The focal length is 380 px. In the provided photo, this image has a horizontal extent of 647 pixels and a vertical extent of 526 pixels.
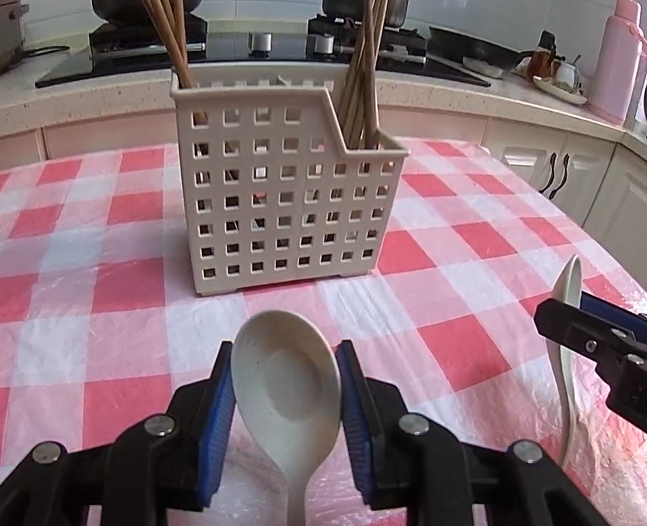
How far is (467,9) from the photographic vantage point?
104.6cm

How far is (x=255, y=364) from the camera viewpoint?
11.5 cm

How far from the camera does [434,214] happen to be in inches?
15.83

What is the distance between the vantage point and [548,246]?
38.9 centimetres

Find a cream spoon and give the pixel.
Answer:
(289,398)

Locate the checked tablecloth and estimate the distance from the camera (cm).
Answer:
(41,348), 20.3 cm

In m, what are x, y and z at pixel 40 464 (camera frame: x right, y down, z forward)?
(-0.058, 0.043, 0.056)

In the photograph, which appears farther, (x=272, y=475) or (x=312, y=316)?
(x=312, y=316)

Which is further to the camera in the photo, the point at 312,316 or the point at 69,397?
the point at 312,316

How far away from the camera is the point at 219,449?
3.24 inches

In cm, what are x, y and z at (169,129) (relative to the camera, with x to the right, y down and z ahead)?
(-20.0, -17.7, 45.6)

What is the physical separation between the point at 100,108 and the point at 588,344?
20.24 inches

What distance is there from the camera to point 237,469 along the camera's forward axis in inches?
6.82

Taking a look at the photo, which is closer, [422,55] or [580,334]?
[580,334]

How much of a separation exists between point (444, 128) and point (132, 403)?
0.610 meters

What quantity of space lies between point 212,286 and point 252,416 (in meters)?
0.163

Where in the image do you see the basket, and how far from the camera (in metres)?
[283, 193], 0.234 metres

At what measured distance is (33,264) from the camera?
262mm

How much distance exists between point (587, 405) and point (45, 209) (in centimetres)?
53.0

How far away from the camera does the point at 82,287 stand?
252 millimetres
